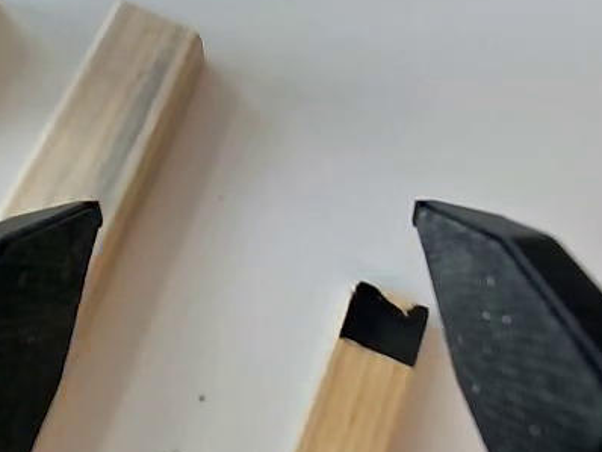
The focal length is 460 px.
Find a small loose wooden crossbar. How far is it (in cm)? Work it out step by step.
Location: (353, 416)
Endpoints: (315, 400), (393, 428)
Apparent size = √((393 − 315)² + (428 − 400)²) = 83 px
Actual size ≈ 2.5 cm
Distance from the camera = focal length × actual size / apparent size = 460 × 2.5 / 83 = 13.9 cm
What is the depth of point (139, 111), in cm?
16.6
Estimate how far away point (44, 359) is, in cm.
7.8
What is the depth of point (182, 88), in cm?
17.8
